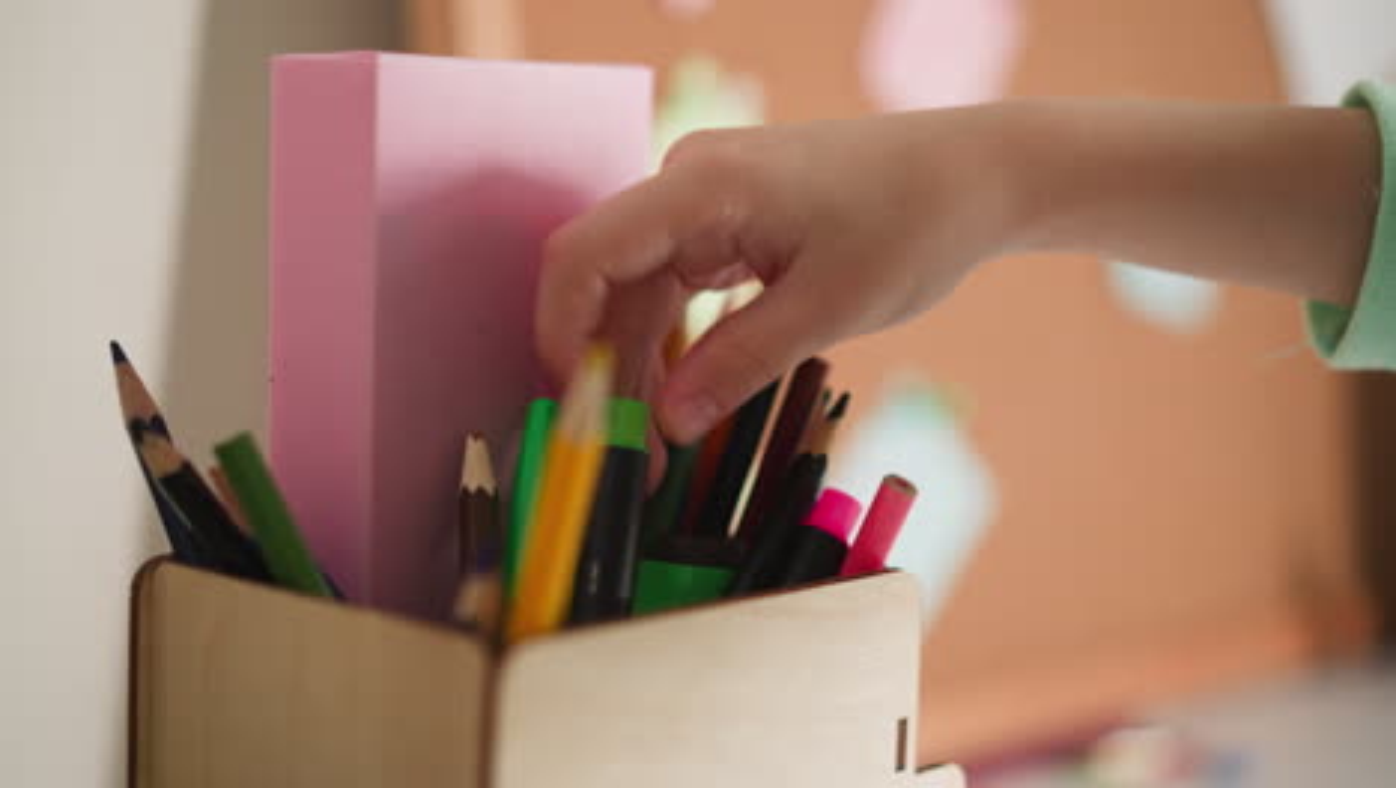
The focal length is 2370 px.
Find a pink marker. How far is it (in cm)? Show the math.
Position in the image: (881, 526)
Opposite edges: (854, 574), (905, 482)
Apparent span = √((905 − 854)² + (574 − 482)²) = 105 px
Real span ≈ 2.5 cm
Depth = focal length × real span / apparent span = 2370 × 2.5 / 105 = 56.4 cm
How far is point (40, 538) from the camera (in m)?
0.676
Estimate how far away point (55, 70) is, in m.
0.668
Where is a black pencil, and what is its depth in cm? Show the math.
Position in the image: (156, 425)
Opposite edges: (114, 341), (192, 565)
Apparent span = √((192 − 114)² + (565 − 341)²) = 237 px
Real span ≈ 5.2 cm
Depth = focal length × real span / apparent span = 2370 × 5.2 / 237 = 52.0 cm
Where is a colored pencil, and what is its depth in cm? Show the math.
Position in the image: (565, 502)
Opposite edges: (526, 637), (601, 347)
Apparent span = √((601 − 526)² + (637 − 347)²) = 300 px
Real span ≈ 5.9 cm
Depth = focal length × real span / apparent span = 2370 × 5.9 / 300 = 46.6 cm
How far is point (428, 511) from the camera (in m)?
0.566
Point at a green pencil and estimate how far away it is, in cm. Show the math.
Position in the image: (526, 488)
Opposite edges: (505, 598), (544, 398)
Apparent span = √((544 − 505)² + (598 − 398)²) = 204 px
Real span ≈ 4.6 cm
Depth = focal length × real span / apparent span = 2370 × 4.6 / 204 = 53.4 cm
